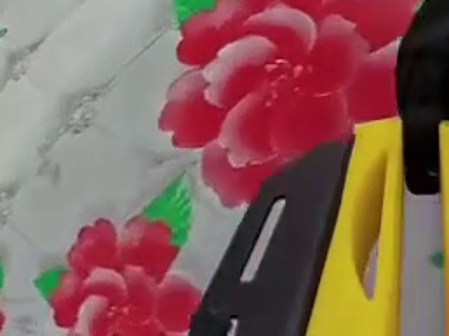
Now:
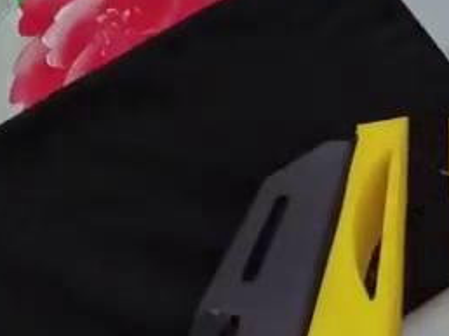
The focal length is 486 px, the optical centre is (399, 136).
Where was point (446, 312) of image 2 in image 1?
out of view
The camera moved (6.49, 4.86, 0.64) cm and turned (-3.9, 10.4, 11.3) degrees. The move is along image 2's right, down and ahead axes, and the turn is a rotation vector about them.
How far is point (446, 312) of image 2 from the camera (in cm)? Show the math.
Match in image 1: out of view, so can't triangulate
Depth ≈ 30.3 cm
